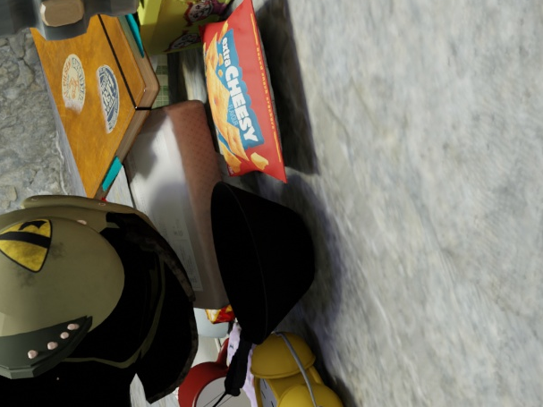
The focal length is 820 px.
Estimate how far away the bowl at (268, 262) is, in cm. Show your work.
Edge pixels: (221, 182), (259, 344)
Real size: about 12.4 cm
Size in pixels = sqrt((259 - 221)^2 + (344 - 182)^2) = 166 px
Depth = focal length * real size / size in pixels = 820 * 12.4 / 166 = 61.3 cm
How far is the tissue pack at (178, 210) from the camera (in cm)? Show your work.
Edge pixels: (158, 108), (208, 309)
Real size: about 18.4 cm
Size in pixels = sqrt((208 - 158)^2 + (309 - 108)^2) = 207 px
Depth = focal length * real size / size in pixels = 820 * 18.4 / 207 = 72.9 cm
